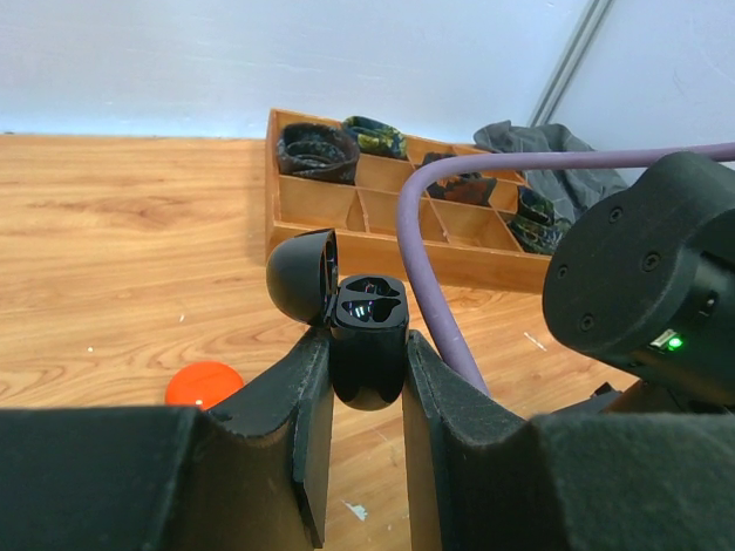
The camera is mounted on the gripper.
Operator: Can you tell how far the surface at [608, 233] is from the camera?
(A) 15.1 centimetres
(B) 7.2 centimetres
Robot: A
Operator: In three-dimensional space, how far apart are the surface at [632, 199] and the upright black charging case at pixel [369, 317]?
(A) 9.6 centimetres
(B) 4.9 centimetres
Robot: A
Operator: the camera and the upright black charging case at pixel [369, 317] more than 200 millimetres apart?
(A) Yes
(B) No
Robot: B
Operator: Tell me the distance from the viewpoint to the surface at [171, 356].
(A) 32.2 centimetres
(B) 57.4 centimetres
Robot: A
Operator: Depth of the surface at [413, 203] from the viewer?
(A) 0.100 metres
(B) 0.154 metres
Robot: B
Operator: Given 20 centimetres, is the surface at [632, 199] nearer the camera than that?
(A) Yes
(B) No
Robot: A
